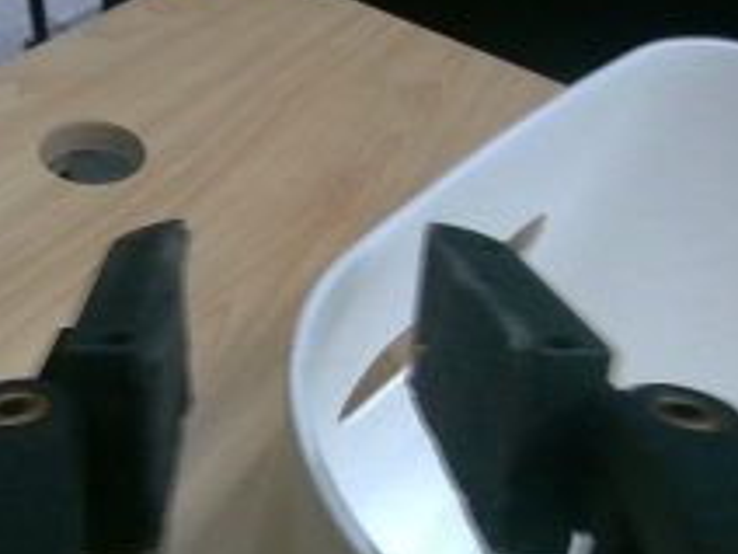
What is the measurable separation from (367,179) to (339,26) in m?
0.159

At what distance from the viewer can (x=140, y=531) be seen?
0.078m

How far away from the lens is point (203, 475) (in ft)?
0.789

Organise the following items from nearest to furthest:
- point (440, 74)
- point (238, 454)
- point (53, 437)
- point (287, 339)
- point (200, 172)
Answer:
point (53, 437), point (238, 454), point (287, 339), point (200, 172), point (440, 74)

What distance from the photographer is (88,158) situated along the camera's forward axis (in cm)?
33.7

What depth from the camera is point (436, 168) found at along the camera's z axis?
1.302ft

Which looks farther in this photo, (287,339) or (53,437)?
(287,339)

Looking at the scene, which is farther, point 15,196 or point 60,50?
point 60,50

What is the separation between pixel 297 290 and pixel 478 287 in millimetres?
225

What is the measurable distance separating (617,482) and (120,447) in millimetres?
48

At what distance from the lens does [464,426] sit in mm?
91

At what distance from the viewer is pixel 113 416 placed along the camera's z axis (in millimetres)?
74

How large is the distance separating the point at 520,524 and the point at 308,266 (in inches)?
9.60

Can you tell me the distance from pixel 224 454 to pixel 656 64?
0.170 metres

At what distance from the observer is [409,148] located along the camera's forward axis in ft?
1.328

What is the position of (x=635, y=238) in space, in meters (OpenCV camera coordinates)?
(0.073, -0.011, 0.228)

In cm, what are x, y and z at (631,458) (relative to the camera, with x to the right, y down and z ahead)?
(2.2, 1.6, 7.1)

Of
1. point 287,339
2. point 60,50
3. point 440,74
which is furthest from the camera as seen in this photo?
point 440,74

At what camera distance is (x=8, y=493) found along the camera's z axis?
0.184ft

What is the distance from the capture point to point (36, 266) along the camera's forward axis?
28.1 cm

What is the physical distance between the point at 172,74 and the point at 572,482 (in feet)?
1.208

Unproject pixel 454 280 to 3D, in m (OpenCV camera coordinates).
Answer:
(0.010, 0.000, 0.094)

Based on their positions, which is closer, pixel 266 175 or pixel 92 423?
pixel 92 423
